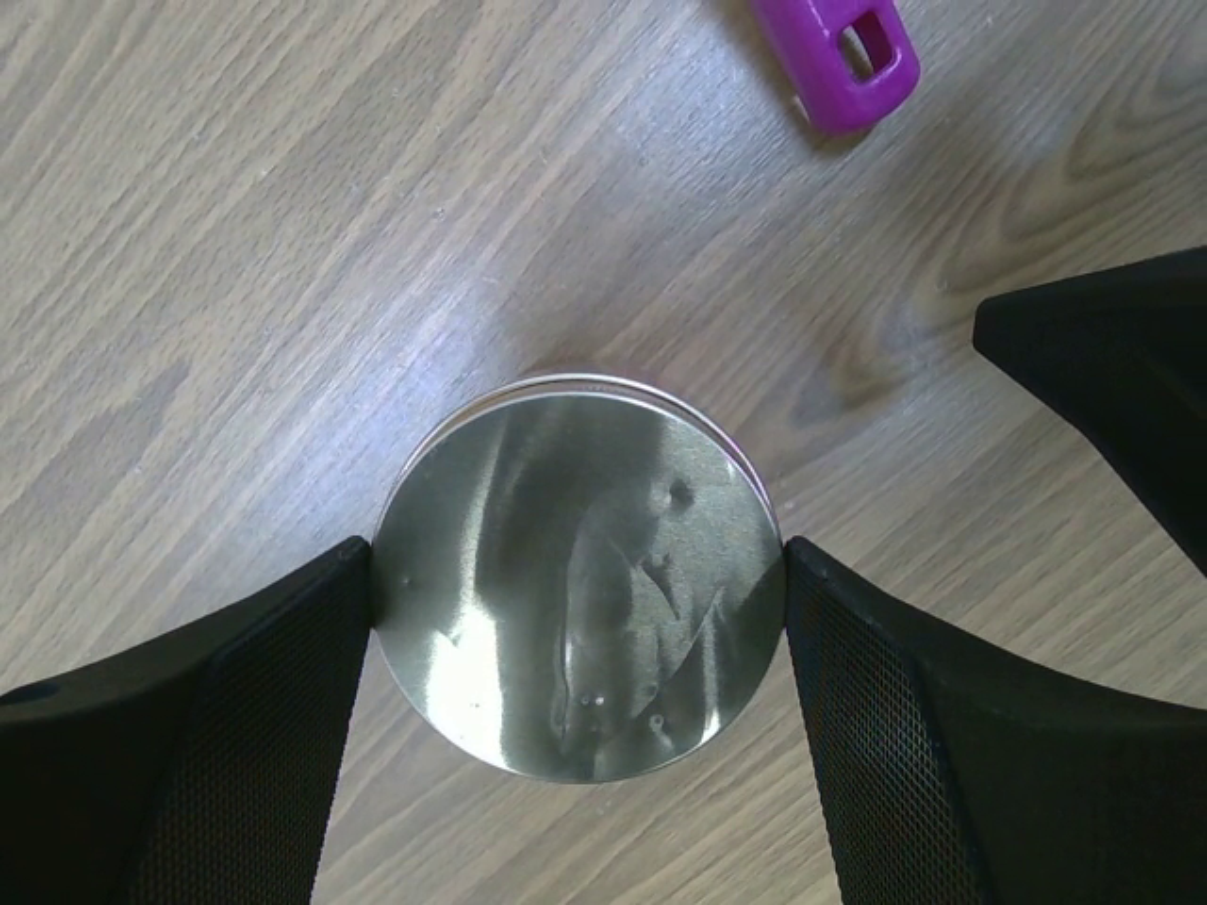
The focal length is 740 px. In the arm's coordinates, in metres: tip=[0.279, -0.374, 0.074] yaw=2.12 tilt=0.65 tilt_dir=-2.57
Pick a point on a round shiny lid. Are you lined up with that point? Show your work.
Round shiny lid: pixel (579, 557)
Spot straight below the gripper: (576, 554)
Gap right in the image ≈ 0.002 m
Gap up in the image ≈ 0.005 m
Image right, in the arm's axes = (cos(yaw), sin(yaw)) = (cos(2.12), sin(2.12)) = (-0.522, 0.853)
Image up, in the arm's axes = (-sin(yaw), cos(yaw)) = (-0.853, -0.522)
Move = gap right × image right + gap up × image up = 0.002 × (-0.522, 0.853) + 0.005 × (-0.853, -0.522) = (-0.005, -0.001) m
Goal = tip + move = (0.279, -0.374) + (-0.005, -0.001) = (0.274, -0.375) m
Distance to move = √((-0.005)² + (-0.001)²) = 0.005 m
Lined up (within 0.02 m)? 0.005 < 0.02, so yes
